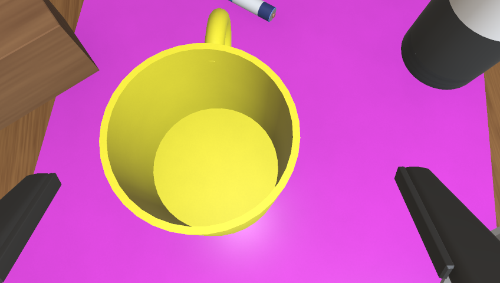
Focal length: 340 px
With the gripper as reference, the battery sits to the right.
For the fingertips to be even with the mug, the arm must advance 93mm.
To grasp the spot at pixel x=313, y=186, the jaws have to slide right.
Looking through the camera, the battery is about 233mm away.
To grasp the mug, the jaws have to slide left.
